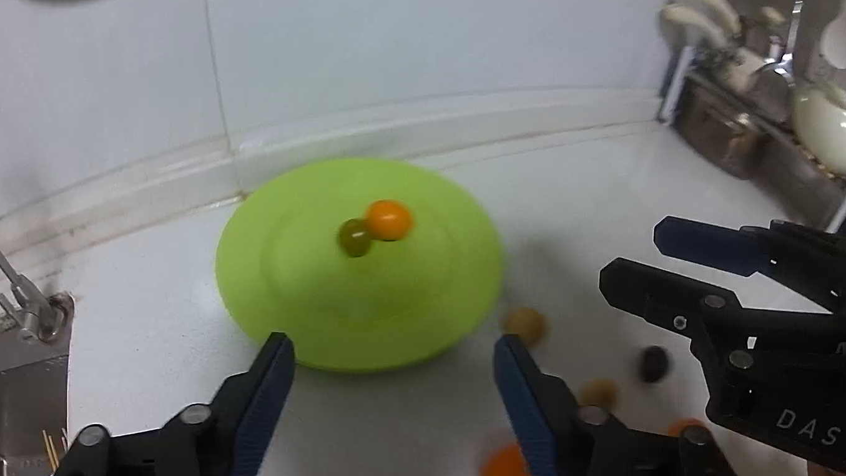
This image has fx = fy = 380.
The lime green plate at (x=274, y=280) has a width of 215mm.
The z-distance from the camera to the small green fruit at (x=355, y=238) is 286mm.
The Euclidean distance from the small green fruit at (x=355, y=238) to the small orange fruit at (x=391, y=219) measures 31mm.
